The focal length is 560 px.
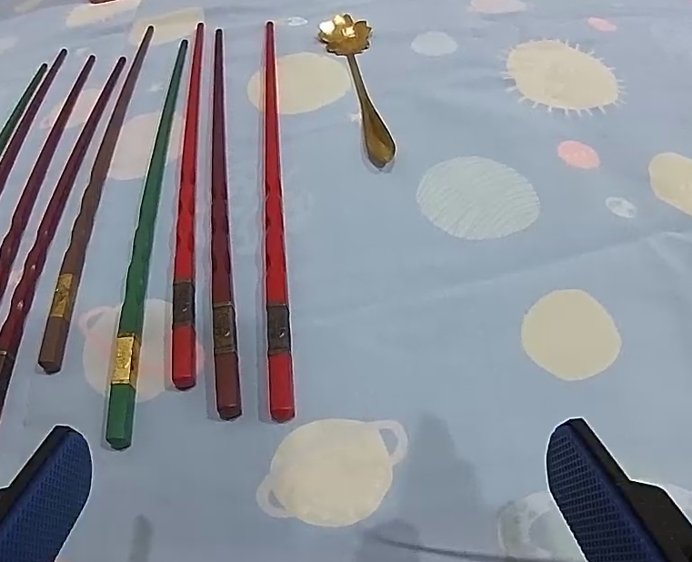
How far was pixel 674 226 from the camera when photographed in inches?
8.02

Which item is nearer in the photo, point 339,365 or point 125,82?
point 339,365

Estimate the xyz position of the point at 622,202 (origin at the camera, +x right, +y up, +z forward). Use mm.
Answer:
(115, 32, 213)

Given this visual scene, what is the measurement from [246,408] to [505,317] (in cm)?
9.0

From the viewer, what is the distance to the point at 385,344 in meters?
0.181

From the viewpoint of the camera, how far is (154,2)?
0.353m

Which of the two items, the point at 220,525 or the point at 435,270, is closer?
the point at 220,525

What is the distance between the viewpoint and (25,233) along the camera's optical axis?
0.221 meters

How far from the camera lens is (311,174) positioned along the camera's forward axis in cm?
23.1

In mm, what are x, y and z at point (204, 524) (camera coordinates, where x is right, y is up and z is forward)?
(-40, -70, 148)

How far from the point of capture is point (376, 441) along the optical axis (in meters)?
0.162

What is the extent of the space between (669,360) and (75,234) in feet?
0.757

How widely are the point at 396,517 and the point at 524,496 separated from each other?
3.7cm

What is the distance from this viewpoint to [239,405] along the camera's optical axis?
0.167 metres

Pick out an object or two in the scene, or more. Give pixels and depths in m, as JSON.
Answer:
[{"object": "small gold spoon", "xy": [365, 90], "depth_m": 0.264}]

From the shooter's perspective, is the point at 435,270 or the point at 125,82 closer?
the point at 435,270

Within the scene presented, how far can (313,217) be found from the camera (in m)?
0.216

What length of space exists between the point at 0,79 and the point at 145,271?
9.06 inches
